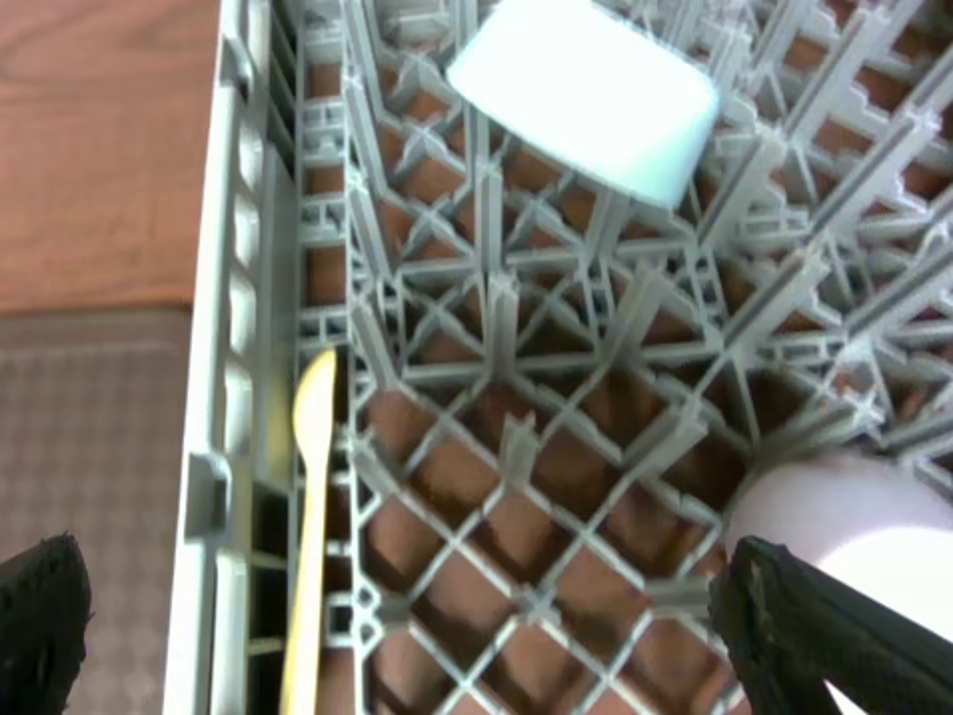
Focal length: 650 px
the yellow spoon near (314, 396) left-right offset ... left 3.6 cm
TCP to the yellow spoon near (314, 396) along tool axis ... 17.9 cm
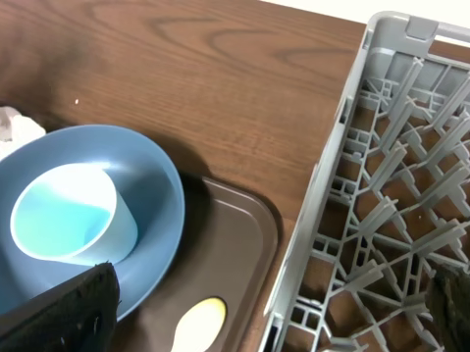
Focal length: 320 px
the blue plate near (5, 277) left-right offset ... left 24.1 cm
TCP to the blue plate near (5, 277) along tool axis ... 14.8 cm
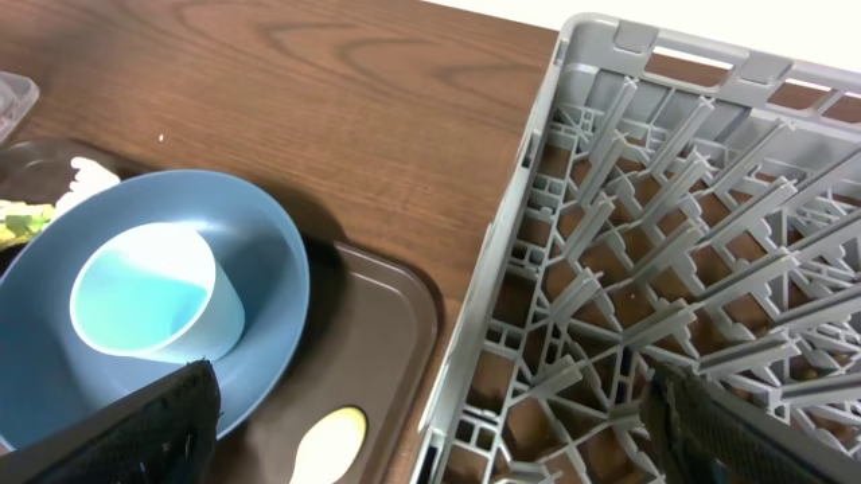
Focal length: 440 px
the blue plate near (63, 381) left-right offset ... left 24.0 cm
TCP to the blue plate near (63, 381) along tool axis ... 14.8 cm
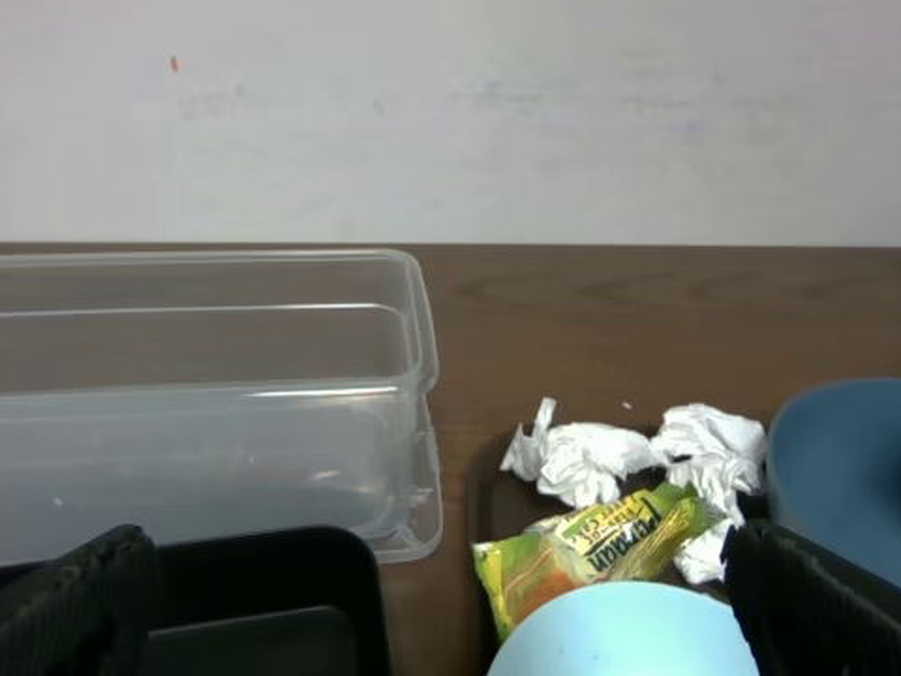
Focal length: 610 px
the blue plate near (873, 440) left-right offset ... right 24.5 cm
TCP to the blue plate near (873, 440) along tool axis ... 21.0 cm
